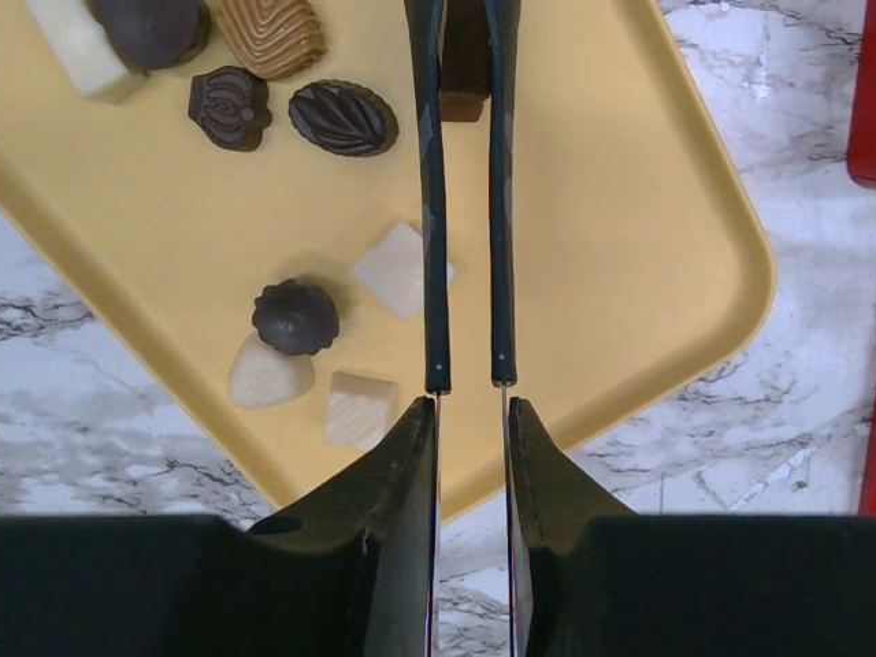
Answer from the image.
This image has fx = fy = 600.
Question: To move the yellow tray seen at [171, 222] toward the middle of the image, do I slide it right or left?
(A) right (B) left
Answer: (A)

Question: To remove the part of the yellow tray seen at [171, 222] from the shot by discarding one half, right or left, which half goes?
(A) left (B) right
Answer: (A)

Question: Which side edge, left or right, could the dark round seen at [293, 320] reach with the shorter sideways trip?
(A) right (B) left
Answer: (B)

